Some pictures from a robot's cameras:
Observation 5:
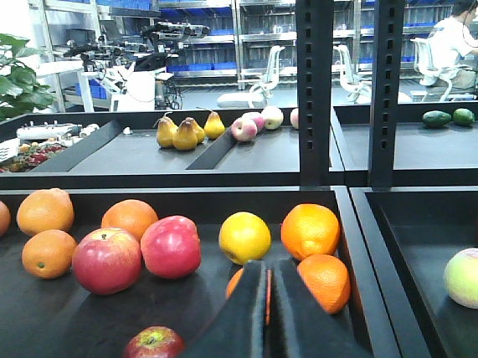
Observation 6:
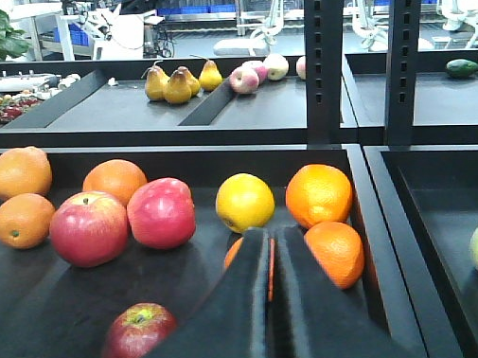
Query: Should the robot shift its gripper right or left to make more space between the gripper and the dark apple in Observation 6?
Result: right
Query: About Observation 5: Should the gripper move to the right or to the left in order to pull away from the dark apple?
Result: right
